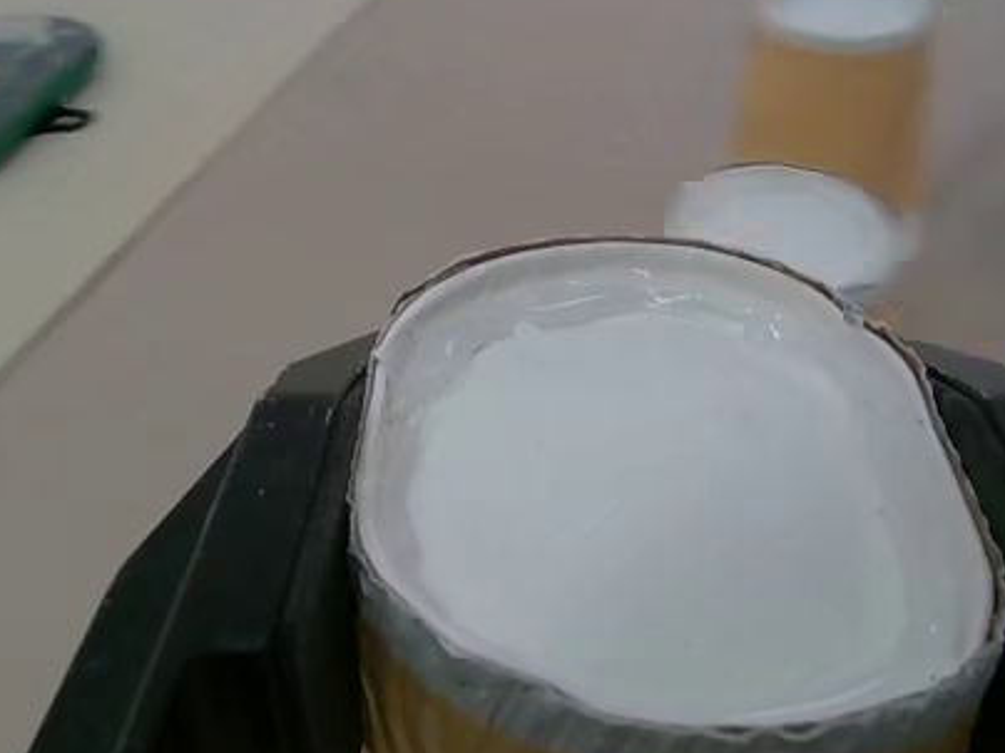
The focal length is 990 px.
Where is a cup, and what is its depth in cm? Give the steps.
Pixel: (834, 78)
Opposite edges: (747, 70), (923, 102)
Apparent size = sqrt((923 - 747)**2 + (102 - 70)**2) = 179 px
Actual size ~ 5.1 cm
Distance = focal length * actual size / apparent size = 990 * 5.1 / 179 = 28.2 cm
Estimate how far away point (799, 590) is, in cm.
6.8
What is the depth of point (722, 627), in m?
0.065
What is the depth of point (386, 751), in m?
0.069
